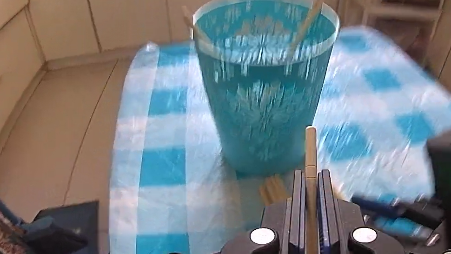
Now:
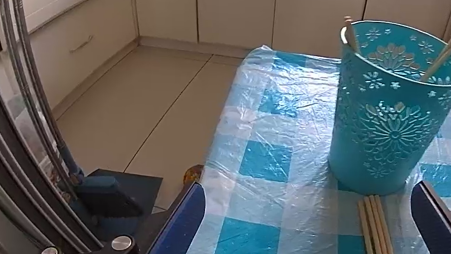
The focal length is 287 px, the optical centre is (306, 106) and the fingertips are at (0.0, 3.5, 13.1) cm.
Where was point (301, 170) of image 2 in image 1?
[197, 167]
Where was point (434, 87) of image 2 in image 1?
[289, 63]
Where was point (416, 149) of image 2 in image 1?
[297, 122]
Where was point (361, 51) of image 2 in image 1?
[218, 38]
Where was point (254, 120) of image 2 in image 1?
[145, 128]
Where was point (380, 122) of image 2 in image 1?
[246, 107]
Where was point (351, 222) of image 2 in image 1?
[255, 210]
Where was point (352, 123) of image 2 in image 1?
[222, 114]
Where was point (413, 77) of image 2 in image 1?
[279, 50]
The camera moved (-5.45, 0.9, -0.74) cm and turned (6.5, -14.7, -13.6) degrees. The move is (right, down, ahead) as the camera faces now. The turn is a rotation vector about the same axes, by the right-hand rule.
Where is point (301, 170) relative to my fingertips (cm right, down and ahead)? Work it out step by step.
In image 1: (197, 167)
Lens distortion: too large to triangulate
Depth: about 32.1 cm
Right of the camera: about -0.5 cm
Down from the camera: about 7.3 cm
From the fingertips = (right, down, depth) - fingertips = (-0.5, 7.3, 32.1) - (0.0, 3.5, 13.1) = (-0.5, 3.8, 19.0) cm
Is that point where the fingertips would close? no
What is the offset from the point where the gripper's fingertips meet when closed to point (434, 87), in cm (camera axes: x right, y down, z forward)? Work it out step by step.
In image 1: (289, 63)
Lens distortion: too large to triangulate
Depth: about 20.3 cm
Right of the camera: about 9.8 cm
Down from the camera: about -1.5 cm
From the fingertips = (right, down, depth) - fingertips = (9.8, -1.5, 20.3) - (0.0, 3.5, 13.1) = (9.8, -5.0, 7.2) cm
Is that point where the fingertips would close? no
